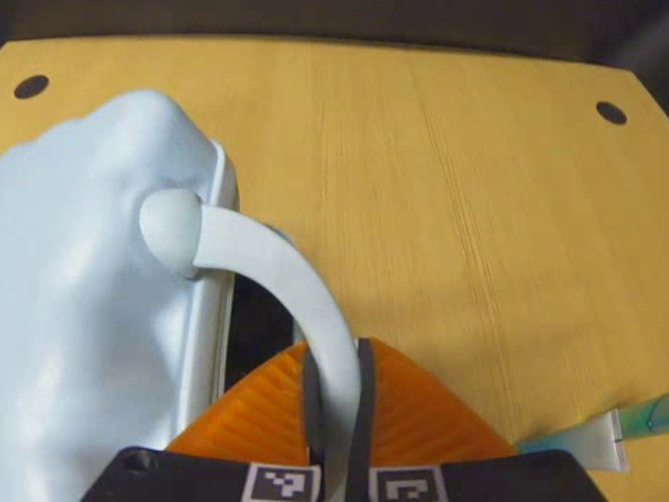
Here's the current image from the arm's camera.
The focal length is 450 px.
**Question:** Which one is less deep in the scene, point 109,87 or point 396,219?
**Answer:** point 396,219

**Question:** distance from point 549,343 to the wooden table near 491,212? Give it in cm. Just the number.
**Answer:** 16.2

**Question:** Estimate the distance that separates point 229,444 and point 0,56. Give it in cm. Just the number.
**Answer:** 77.4

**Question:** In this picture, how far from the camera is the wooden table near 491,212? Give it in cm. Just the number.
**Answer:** 43.2

